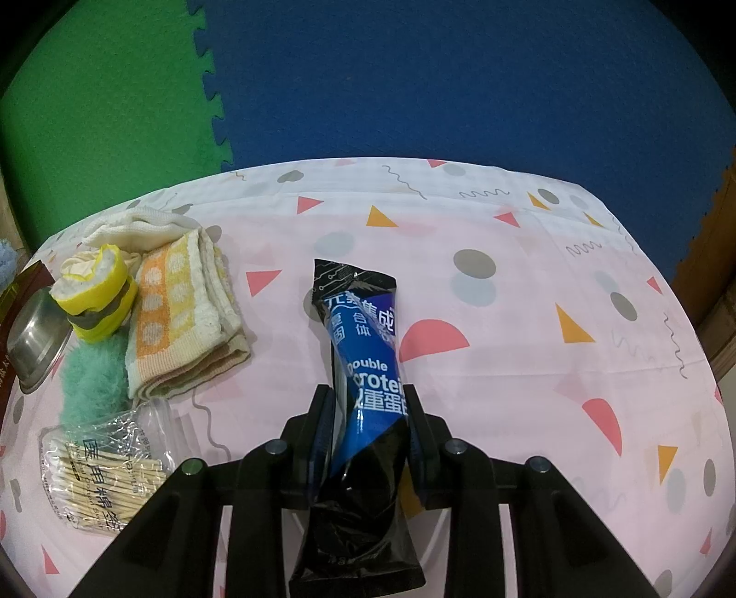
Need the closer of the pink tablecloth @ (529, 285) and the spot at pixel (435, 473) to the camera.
The spot at pixel (435, 473).
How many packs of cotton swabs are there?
Just one
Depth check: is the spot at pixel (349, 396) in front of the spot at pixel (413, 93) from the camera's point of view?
Yes.
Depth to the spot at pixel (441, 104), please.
10.4 inches.
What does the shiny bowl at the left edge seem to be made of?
It seems to be made of metal, perhaps stainless steel.
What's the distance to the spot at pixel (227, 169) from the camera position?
13.5 inches.
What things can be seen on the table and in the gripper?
There is a protein bar wrapper in the gripper, and a folded towel, a pack of cotton swabs, a fluffy teal item, a yellow and grey rolled item and a metal bowl on the table.
